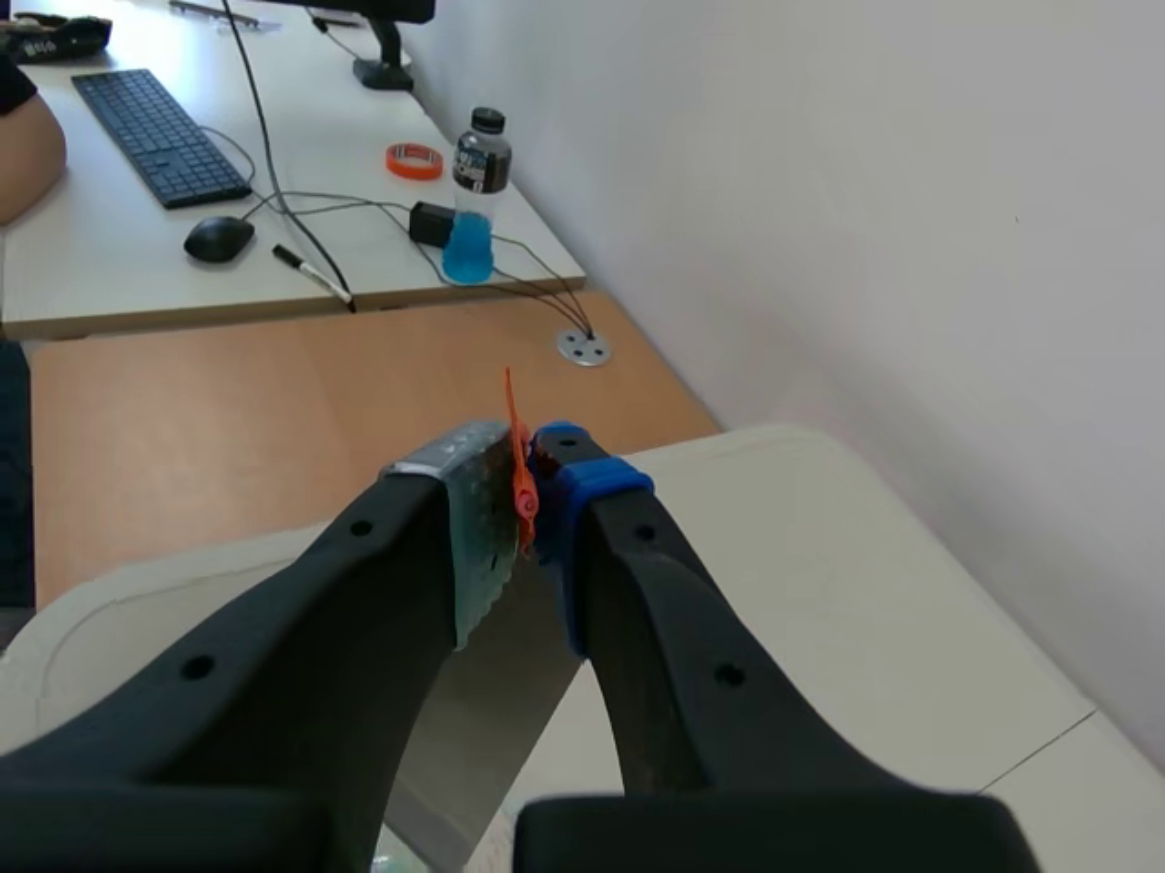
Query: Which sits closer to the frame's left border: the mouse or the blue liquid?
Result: the mouse
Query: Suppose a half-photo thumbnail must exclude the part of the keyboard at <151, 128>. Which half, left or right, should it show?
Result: right
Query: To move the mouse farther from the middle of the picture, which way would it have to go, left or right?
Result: left
